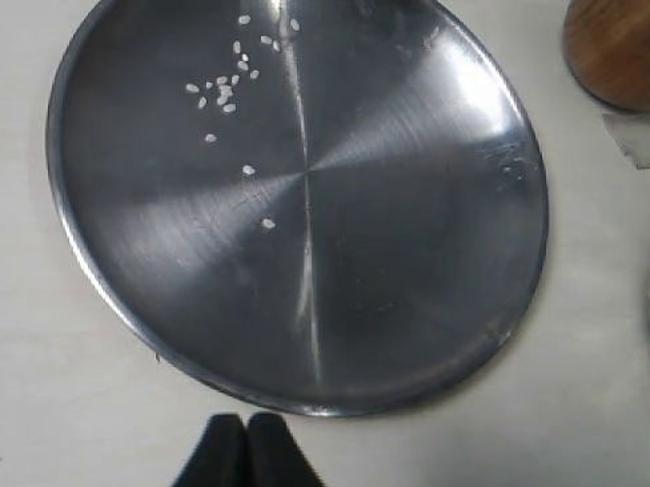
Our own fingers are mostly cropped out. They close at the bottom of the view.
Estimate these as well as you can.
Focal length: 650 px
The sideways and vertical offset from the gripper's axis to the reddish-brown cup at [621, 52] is 16 cm to the right and 7 cm up.
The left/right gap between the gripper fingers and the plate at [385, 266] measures 6 cm to the right.
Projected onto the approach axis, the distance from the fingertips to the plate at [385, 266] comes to 14 cm.
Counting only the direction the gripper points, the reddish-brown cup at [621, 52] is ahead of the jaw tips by 20 cm.
